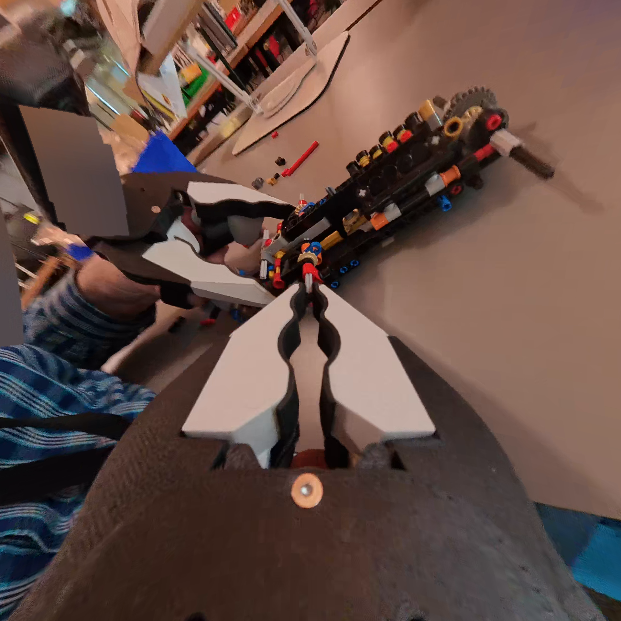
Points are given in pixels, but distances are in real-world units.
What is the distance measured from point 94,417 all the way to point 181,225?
0.150 meters

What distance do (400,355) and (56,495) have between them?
7.08 inches

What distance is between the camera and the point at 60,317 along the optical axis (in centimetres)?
25.3

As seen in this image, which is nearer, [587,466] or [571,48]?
[587,466]

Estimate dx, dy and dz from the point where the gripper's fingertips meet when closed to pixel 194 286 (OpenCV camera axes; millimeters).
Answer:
(-79, -2, 24)

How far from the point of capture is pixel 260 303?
0.604ft

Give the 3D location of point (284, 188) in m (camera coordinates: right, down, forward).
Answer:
(-0.029, -0.140, 0.298)

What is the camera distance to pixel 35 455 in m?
0.141

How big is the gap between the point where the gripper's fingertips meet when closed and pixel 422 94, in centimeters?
19.7

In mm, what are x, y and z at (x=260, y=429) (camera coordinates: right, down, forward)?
(-13, 30, 66)

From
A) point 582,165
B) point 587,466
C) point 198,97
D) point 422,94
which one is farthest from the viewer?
point 198,97

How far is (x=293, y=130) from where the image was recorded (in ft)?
1.191

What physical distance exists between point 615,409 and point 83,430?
248 mm

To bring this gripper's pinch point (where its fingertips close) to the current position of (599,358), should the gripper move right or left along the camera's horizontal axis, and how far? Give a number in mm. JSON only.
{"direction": "right", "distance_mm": 97}

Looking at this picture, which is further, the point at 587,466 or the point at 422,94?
the point at 422,94

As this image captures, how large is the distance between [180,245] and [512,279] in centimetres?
19.9

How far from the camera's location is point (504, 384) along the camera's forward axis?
0.101 metres

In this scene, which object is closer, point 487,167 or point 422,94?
point 487,167

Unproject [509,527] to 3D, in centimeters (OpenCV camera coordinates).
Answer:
(3.7, 4.0, 4.8)

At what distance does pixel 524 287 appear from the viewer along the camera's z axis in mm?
111

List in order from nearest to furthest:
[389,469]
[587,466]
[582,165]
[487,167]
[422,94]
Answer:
1. [389,469]
2. [587,466]
3. [582,165]
4. [487,167]
5. [422,94]

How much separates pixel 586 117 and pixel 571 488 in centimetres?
16.3

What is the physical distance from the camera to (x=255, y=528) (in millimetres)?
44

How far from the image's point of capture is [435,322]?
12.7 centimetres

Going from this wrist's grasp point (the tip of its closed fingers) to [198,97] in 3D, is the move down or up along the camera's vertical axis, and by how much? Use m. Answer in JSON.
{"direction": "up", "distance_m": 1.408}

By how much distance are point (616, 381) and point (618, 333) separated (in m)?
0.017

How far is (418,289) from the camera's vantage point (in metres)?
0.141
